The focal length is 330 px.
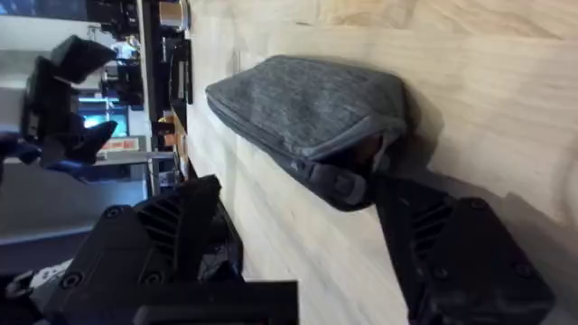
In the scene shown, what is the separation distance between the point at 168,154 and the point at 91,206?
1.907 metres

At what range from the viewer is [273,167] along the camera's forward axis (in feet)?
1.434

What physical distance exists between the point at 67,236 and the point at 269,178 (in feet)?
11.849

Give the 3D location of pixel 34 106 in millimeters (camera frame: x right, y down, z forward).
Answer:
(-333, -65, 426)

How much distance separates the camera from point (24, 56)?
3.960 meters

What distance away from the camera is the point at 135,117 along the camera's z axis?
4.417m

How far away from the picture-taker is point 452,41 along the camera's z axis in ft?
0.591

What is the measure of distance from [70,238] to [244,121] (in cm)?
373.4

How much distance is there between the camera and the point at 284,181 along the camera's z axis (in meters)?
0.406

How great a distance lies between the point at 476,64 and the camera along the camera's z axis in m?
0.169

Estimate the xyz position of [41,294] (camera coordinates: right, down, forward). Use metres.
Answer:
(-0.414, 0.227, 0.545)

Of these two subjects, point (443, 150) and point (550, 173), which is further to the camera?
point (443, 150)

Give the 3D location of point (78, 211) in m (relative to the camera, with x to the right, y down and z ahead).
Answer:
(-2.124, 0.537, 3.263)

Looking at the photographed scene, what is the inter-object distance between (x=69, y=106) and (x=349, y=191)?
17.63 inches

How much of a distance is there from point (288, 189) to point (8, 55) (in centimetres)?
500.8

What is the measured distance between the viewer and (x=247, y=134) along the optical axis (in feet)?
0.825

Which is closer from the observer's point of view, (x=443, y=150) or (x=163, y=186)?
(x=443, y=150)

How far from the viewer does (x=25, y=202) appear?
3052mm

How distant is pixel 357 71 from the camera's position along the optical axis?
0.731 feet

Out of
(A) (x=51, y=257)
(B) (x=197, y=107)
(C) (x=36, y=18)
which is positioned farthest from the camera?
(C) (x=36, y=18)

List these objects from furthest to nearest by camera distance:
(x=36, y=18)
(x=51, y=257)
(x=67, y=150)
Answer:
1. (x=36, y=18)
2. (x=51, y=257)
3. (x=67, y=150)

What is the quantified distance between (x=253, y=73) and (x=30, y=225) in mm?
3777

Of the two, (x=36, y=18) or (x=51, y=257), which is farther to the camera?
(x=36, y=18)
